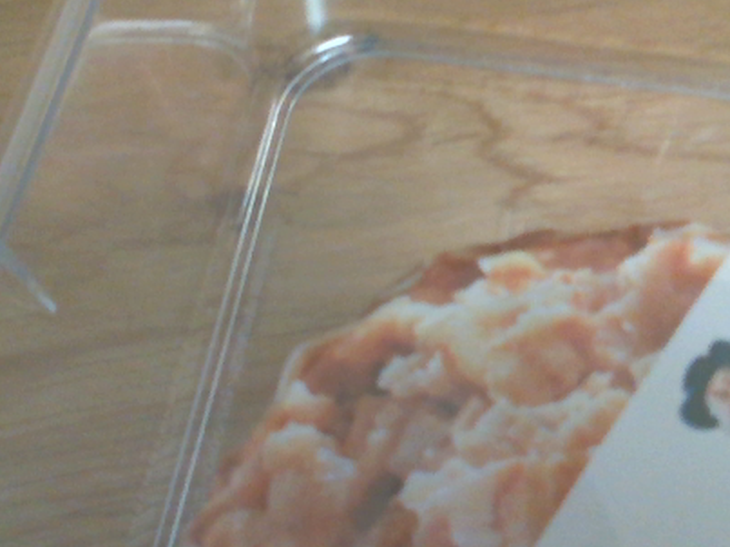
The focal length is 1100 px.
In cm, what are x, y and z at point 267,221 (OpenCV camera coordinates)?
(-2.1, -1.1, 23.5)

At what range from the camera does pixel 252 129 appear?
24.3 cm

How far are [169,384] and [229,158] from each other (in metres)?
0.053

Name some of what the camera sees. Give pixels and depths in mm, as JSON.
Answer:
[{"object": "tub", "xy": [270, 100], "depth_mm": 246}]

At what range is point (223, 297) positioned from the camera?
22.8 centimetres

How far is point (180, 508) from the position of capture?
0.210 metres

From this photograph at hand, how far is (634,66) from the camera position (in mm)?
251

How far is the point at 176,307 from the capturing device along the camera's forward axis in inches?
8.89

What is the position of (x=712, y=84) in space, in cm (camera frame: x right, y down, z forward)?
(7.8, -4.3, 24.9)

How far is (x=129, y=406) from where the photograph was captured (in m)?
0.217

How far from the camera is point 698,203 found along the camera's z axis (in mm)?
236

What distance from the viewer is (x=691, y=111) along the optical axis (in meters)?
0.246
